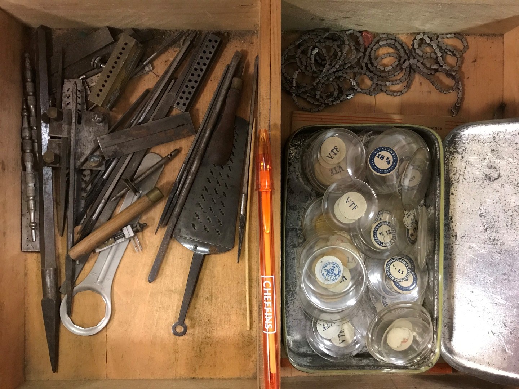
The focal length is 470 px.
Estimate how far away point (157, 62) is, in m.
0.30
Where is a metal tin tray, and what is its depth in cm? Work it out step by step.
Pixel: (294, 234)
Endpoints: (344, 371), (360, 124)
Size in pixels = sqrt((360 - 344)**2 + (371 - 124)**2) = 248 px
Physical size ~ 15.3 cm
Distance from the camera = focal length * physical size / size in pixels = 470 * 15.3 / 248 = 29.0 cm
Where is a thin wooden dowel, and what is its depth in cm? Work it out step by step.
Pixel: (246, 226)
Endpoints: (248, 329), (254, 119)
Size in pixels = sqrt((254 - 248)**2 + (329 - 119)**2) = 210 px
Physical size ~ 13.2 cm
Distance from the camera = focal length * physical size / size in pixels = 470 * 13.2 / 210 = 29.5 cm
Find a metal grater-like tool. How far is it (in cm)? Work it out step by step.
Pixel: (211, 214)
Endpoints: (175, 334), (240, 117)
Size in pixels = sqrt((240 - 175)**2 + (334 - 117)**2) = 227 px
Physical size ~ 14.3 cm
Distance from the camera = focal length * physical size / size in pixels = 470 * 14.3 / 227 = 29.6 cm
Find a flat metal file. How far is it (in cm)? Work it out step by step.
Pixel: (46, 207)
Endpoints: (41, 26), (54, 371)
Size in pixels = sqrt((54 - 41)**2 + (371 - 26)**2) = 345 px
Physical size ~ 21.6 cm
Distance from the camera = focal length * physical size / size in pixels = 470 * 21.6 / 345 = 29.4 cm
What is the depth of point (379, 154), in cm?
28.2
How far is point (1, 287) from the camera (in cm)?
27.8
